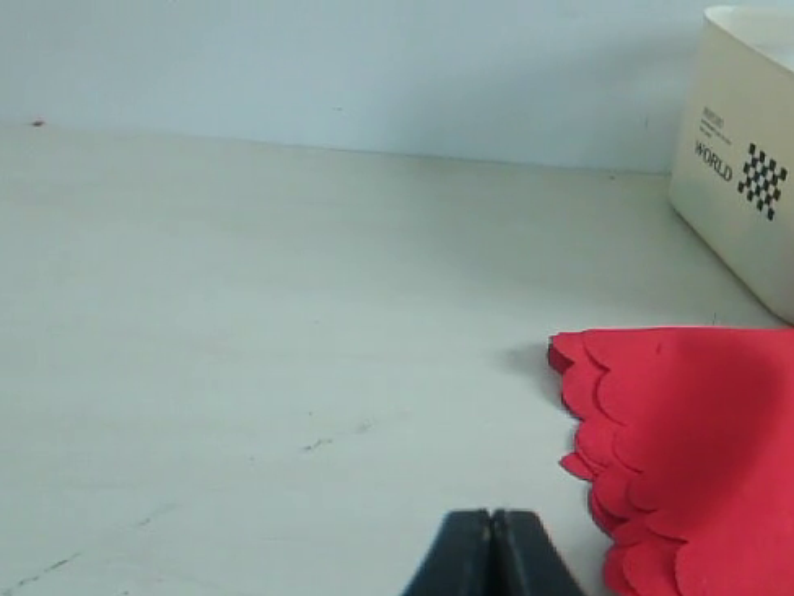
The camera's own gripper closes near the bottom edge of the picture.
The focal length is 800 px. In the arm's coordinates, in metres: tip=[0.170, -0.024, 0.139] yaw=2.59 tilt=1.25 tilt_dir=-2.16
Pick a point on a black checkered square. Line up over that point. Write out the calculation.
Black checkered square: pixel (763, 178)
Spot straight below the gripper: below the image
Gap right in the image ≈ 0.187 m
Gap up in the image ≈ 0.390 m
Image right, in the arm's axes = (cos(yaw), sin(yaw)) = (cos(2.59), sin(2.59)) = (-0.852, 0.524)
Image up, in the arm's axes = (-sin(yaw), cos(yaw)) = (-0.524, -0.852)
Move = gap right * image right + gap up * image up = 0.187 * (-0.852, 0.524) + 0.390 * (-0.524, -0.852) = (-0.364, -0.234) m
Target = tip + move = (0.170, -0.024) + (-0.364, -0.234) = (-0.194, -0.258) m
Distance to move = sqrt((-0.364)^2 + (-0.234)^2) = 0.433 m
Lined up to begin with (within 0.02 m)? 0.433 >= 0.02, so no
